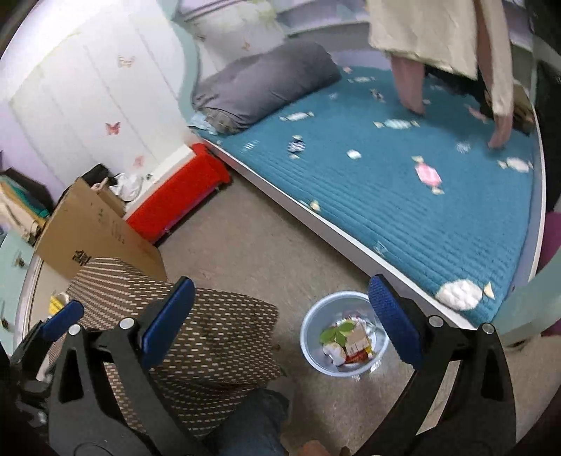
Query: Please estimate how far the point at (261, 390) lies from the bed @ (420, 218). Give it in inches. Answer 'absent' if you can't see it.
Result: 20.9 inches
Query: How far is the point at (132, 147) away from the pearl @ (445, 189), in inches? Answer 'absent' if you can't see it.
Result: absent
Query: Identify whichever of the floor @ (245, 253) and the point at (456, 150) lies farther from the camera. Answer 'absent' if you can't see it.
Result: the floor @ (245, 253)
